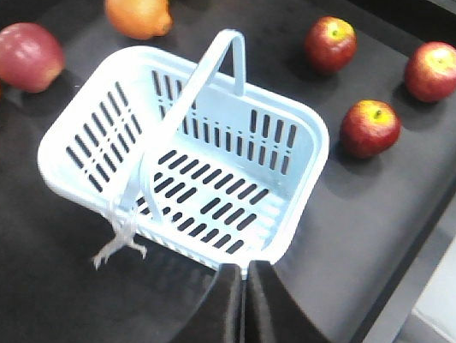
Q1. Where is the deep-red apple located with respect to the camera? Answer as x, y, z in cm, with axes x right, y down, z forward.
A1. (13.0, -21.0, 60.0)

